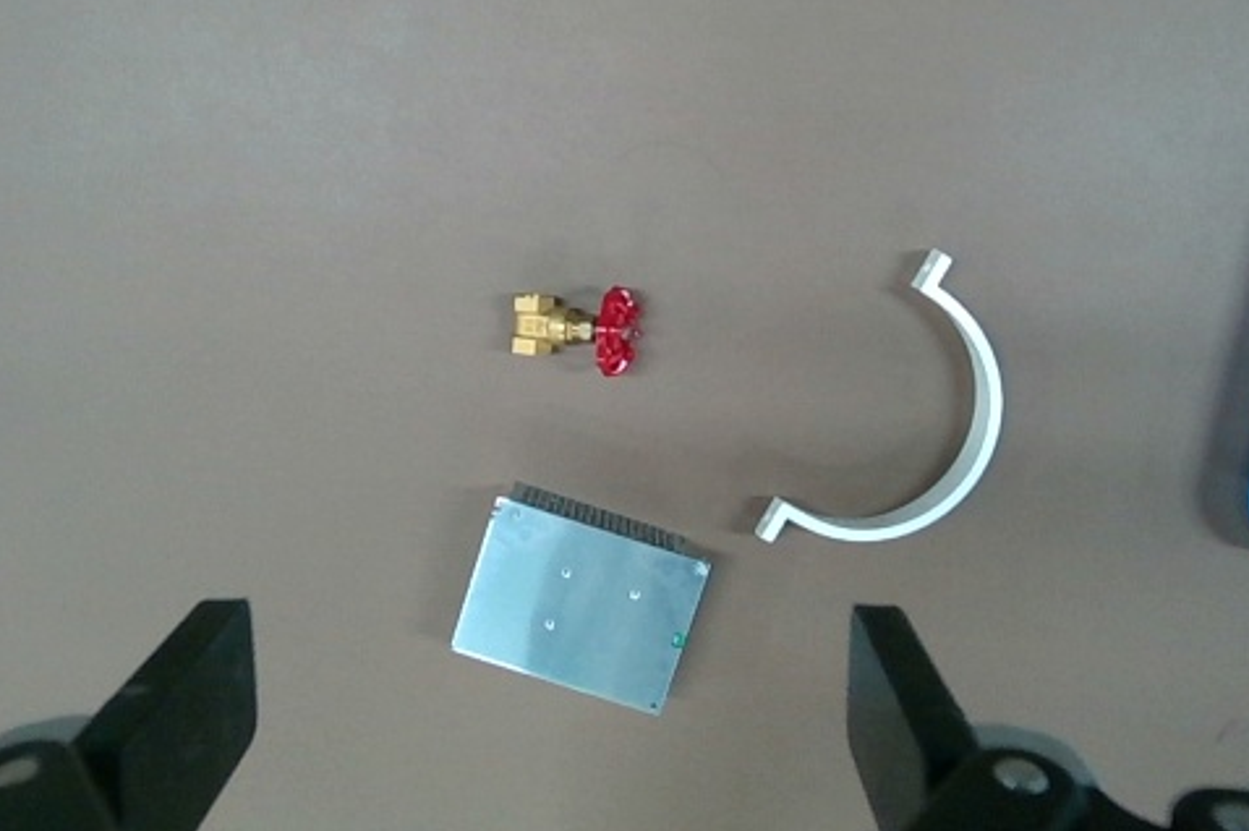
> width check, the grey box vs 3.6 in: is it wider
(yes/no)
yes
